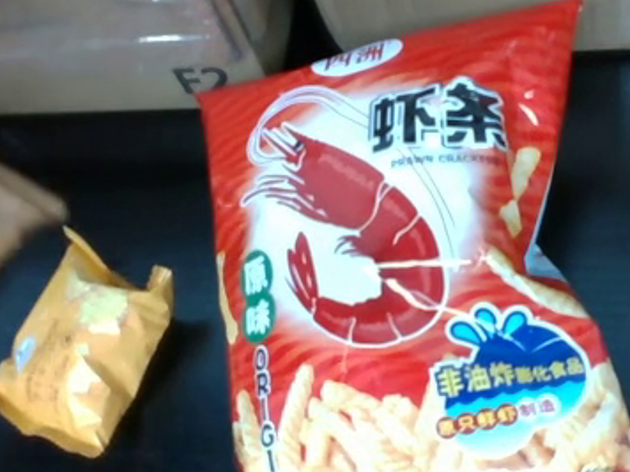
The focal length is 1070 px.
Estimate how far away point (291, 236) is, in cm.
38.8
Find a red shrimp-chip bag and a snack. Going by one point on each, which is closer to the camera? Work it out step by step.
Red shrimp-chip bag: pixel (425, 386), depth ≈ 35.5 cm
Snack: pixel (71, 377), depth ≈ 42.7 cm
Depths: 35.5 < 42.7
Closer: red shrimp-chip bag
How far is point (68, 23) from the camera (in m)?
0.45
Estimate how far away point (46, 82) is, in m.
0.50
